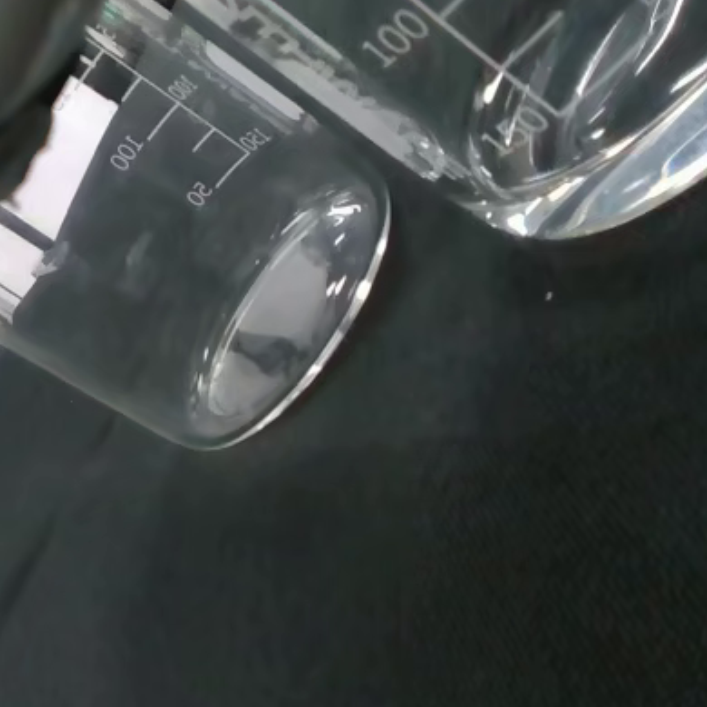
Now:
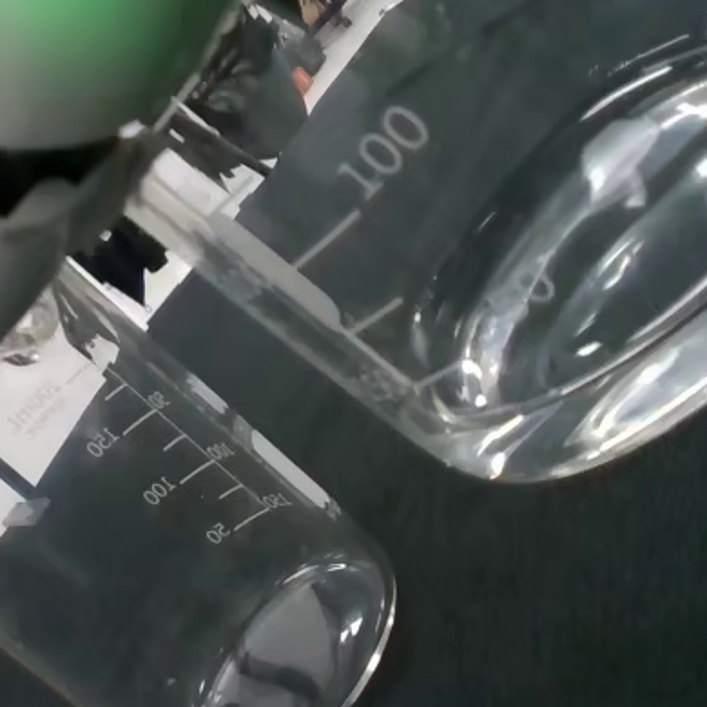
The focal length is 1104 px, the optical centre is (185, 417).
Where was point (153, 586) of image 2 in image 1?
[133, 255]
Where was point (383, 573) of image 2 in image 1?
[376, 194]
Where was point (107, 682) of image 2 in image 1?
[95, 356]
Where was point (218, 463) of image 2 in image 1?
[184, 105]
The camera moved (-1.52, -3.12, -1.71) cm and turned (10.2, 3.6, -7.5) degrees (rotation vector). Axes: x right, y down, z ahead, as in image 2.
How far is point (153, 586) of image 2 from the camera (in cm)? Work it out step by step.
Same point in image 1: (133, 255)
Lens distortion: small
Corrected for the turn = (133, 255) rotated by (-10.2, -3.6, 7.5) degrees = (73, 442)
Parallax in y = 442 - 586 = -144 px
Pixels from centre = 442 - 417 = 25 px
Depth = (focal length · move down - pixels from centre · move ahead) / parallax = (1104 · (-3.12) - 25 · (-1.71)) / (-144) = (-3444.48 - (-42.75)) / (-144) = -3401.73 / (-144) = 23.6 cm
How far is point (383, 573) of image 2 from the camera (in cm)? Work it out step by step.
Same point in image 1: (376, 194)
Lens distortion: small
Corrected for the turn = (376, 194) rotated by (-10.2, -3.6, 7.5) degrees = (317, 416)
Parallax in y = 416 - 573 = -157 px
Pixels from centre = 416 - 417 = -1 px
Depth = (focal length · move down - pixels from centre · move ahead) / parallax = (1104 · (-3.12) - (-1) · (-1.71)) / (-157) = (-3444.48 - 1.71) / (-157) = -3446.19 / (-157) = 22.0 cm
